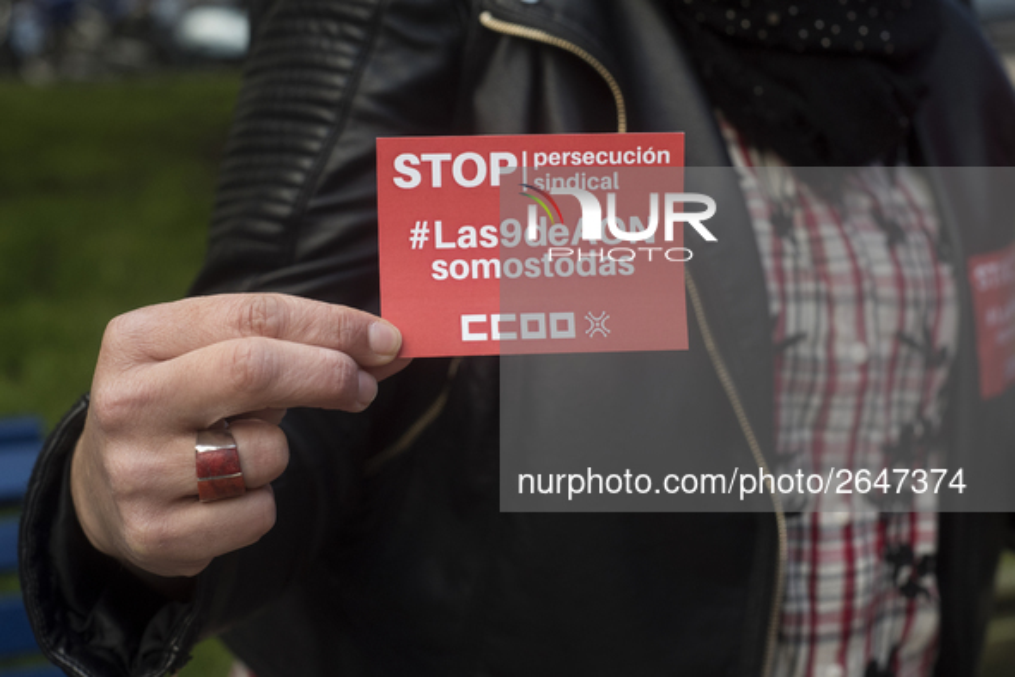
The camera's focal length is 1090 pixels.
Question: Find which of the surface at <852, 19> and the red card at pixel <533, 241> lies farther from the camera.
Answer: the surface at <852, 19>

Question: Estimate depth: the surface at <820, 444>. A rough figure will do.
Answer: 0.45 meters

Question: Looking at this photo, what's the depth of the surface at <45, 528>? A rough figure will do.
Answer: 0.40 meters

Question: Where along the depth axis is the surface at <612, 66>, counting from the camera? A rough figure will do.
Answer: 0.42 meters

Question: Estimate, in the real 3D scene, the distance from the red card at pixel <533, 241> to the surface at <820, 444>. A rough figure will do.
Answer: 0.17 meters

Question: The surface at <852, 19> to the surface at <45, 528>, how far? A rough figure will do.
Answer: 0.39 meters

